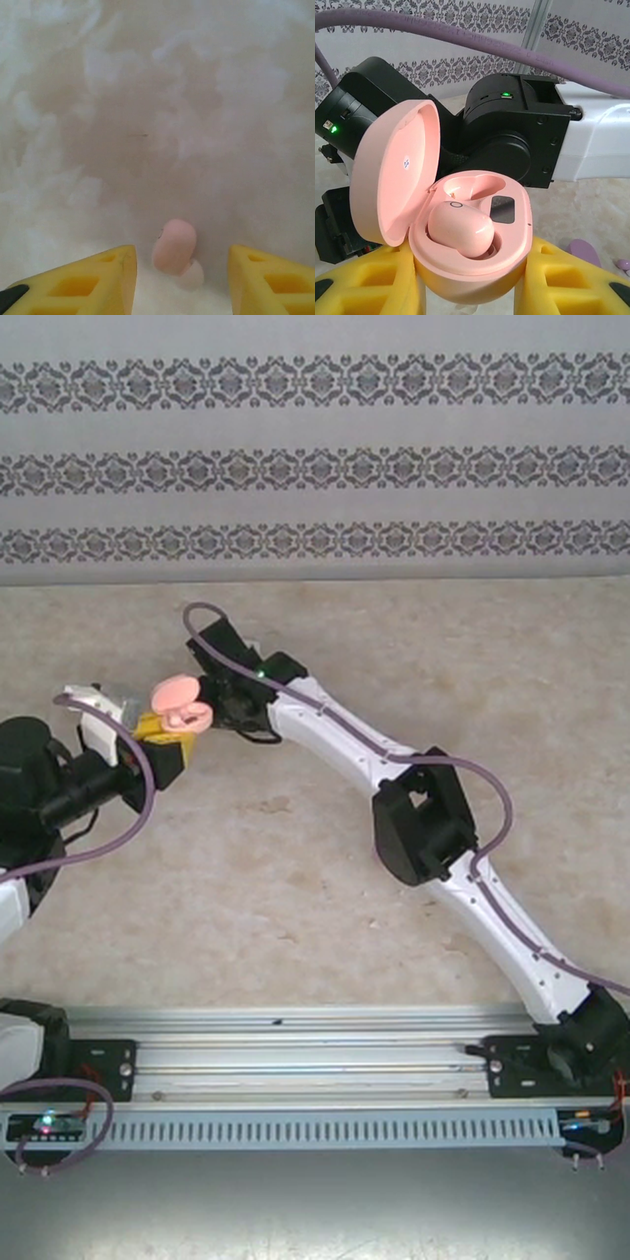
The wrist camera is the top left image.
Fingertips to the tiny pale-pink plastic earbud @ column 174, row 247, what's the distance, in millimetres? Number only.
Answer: 9
